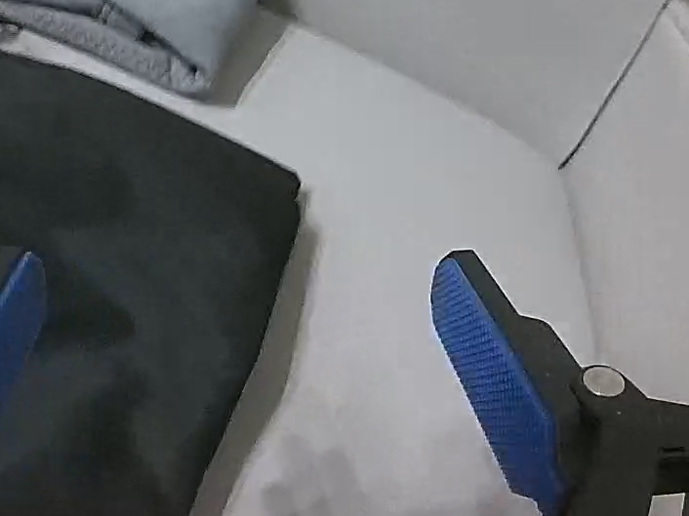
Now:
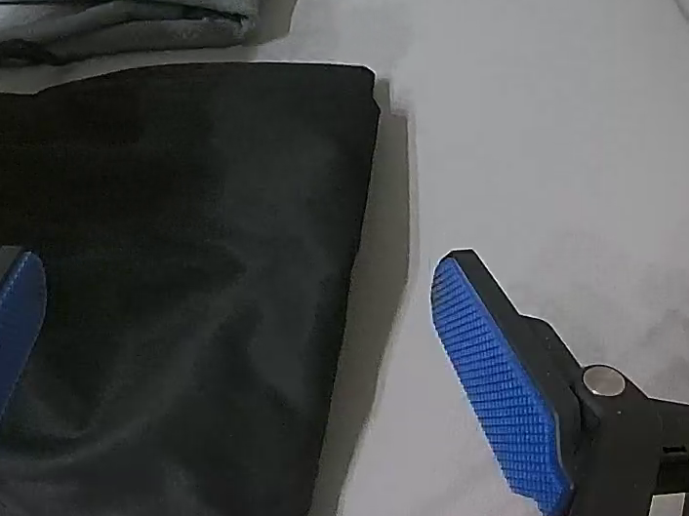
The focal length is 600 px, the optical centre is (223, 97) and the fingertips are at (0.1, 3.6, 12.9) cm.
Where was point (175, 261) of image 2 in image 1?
[65, 298]
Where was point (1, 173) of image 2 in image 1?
out of view
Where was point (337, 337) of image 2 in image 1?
[215, 440]
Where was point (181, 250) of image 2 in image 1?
[74, 288]
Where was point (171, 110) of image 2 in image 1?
[99, 132]
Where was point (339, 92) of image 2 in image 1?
[271, 189]
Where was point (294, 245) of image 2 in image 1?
[197, 326]
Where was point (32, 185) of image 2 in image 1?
out of view
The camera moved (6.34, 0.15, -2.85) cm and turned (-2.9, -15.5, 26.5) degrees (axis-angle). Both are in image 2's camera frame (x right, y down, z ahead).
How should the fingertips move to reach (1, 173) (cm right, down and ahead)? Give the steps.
Same point in image 1: out of view, so can't triangulate
Depth by eye ~ 32.1 cm
Right of the camera ~ -12.5 cm
Down from the camera ~ 4.3 cm
From the fingertips = (right, down, depth) - fingertips = (-12.5, 4.3, 32.1) - (0.1, 3.6, 12.9) = (-12.6, 0.7, 19.2) cm
Between the fingers? no
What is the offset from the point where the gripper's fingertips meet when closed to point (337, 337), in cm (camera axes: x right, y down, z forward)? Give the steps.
Same point in image 1: (215, 440)
Lens distortion: large, but it has little effect on this depth
Without the rotation = (215, 440) rotated by (2.9, 15.5, -26.5) degrees = (530, 352)
Parallax in x = 530 - 337 = 193 px
Pixels from centre = 530 - 223 = 307 px
Depth = (focal length * move right - pixels from centre * move ahead) / parallax = (600 * 6.34 - 307 * (-2.85)) / 193 = (3804 - (-874.95)) / 193 = 4678.95 / 193 = 24.2 cm
Right of the camera ~ 4.9 cm
Down from the camera ~ 10.4 cm
From the fingertips = (right, down, depth) - fingertips = (4.9, 10.4, 24.2) - (0.1, 3.6, 12.9) = (4.8, 6.8, 11.3) cm
Between the fingers? no
